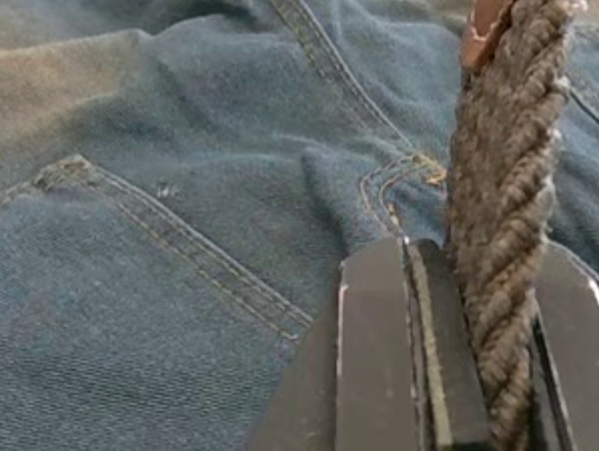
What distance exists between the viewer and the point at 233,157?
0.264 metres

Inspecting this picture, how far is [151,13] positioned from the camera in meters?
0.341

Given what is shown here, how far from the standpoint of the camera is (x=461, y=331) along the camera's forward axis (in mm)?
68

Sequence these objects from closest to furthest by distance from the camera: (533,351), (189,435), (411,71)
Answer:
(533,351) → (189,435) → (411,71)

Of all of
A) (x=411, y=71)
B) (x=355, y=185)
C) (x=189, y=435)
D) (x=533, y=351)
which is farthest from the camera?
(x=411, y=71)

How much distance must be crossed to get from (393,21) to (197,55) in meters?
0.097

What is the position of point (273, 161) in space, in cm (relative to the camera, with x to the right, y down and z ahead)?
(-0.8, -2.1, 26.1)

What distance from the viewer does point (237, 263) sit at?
226mm

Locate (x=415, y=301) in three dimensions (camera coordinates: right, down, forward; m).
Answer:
(0.011, 0.007, 0.074)

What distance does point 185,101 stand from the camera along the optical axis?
287mm

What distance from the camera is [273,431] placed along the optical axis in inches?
2.49

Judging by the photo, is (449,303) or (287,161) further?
(287,161)

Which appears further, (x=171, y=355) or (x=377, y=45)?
(x=377, y=45)

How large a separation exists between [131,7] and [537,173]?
1.012 ft

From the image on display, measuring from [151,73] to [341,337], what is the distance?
24.5 cm

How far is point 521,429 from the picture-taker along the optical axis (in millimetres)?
61

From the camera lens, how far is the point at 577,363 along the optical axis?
62 mm

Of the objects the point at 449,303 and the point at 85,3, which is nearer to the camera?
the point at 449,303

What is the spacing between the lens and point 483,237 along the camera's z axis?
70 mm

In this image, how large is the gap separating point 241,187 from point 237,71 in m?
0.066

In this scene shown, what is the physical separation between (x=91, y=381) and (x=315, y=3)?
197 millimetres

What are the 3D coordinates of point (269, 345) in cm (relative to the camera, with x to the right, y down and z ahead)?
(-0.7, 3.0, 20.2)
